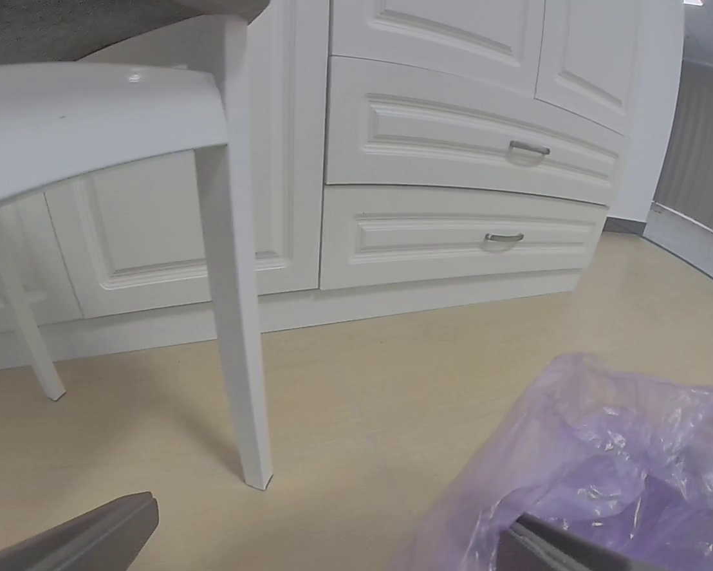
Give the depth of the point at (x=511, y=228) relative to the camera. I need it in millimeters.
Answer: 699 millimeters.
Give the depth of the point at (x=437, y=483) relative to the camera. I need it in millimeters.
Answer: 362 millimeters.
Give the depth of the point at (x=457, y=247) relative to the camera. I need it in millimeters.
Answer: 667 millimeters.
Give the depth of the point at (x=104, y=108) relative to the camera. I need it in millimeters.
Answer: 86 millimeters.
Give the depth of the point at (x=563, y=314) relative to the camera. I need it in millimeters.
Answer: 793 millimeters.
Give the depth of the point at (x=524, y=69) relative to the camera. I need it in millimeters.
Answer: 534 millimeters.
